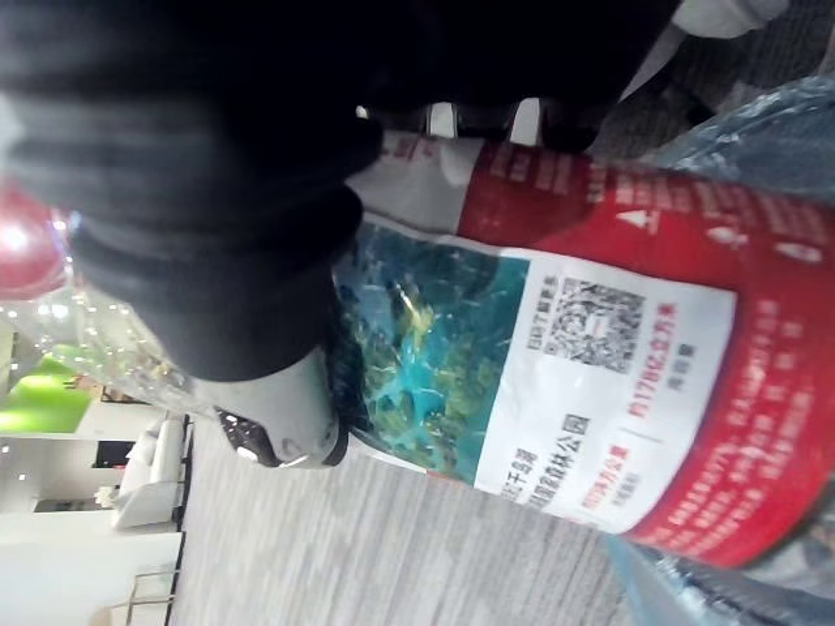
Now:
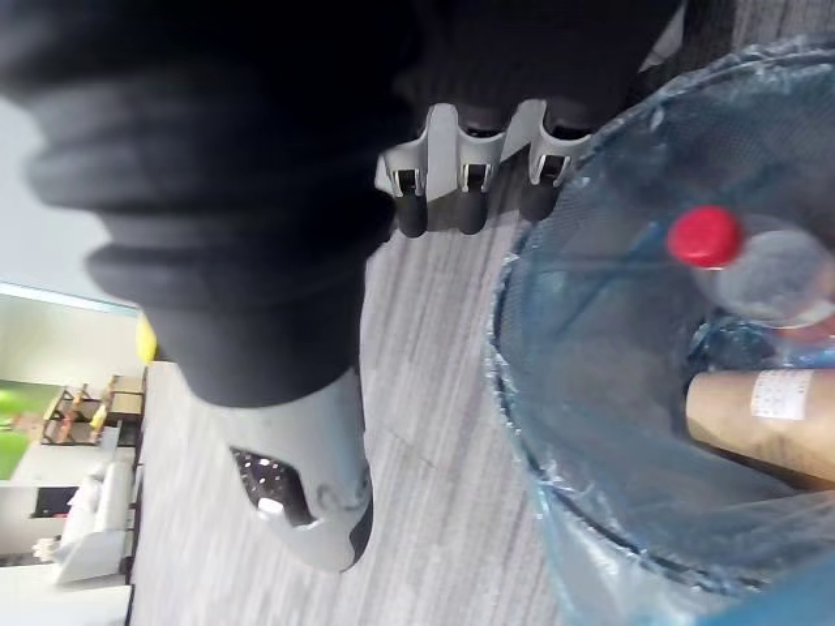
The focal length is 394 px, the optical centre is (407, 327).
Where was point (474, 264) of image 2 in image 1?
hidden
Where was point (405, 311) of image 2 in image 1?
hidden
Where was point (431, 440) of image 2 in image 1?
hidden
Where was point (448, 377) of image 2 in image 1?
hidden
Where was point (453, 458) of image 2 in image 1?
hidden
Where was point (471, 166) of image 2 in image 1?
moved
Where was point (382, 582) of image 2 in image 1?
[421, 547]
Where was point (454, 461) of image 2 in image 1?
hidden
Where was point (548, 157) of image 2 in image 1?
moved
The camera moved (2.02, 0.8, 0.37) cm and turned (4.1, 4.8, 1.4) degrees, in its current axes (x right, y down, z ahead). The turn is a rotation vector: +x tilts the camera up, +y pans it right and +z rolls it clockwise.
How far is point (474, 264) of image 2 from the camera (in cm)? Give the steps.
Match in image 1: hidden, so can't triangulate
Depth ≈ 65.1 cm
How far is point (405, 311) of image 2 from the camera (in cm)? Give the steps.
Match in image 1: hidden, so can't triangulate
Depth ≈ 79.3 cm
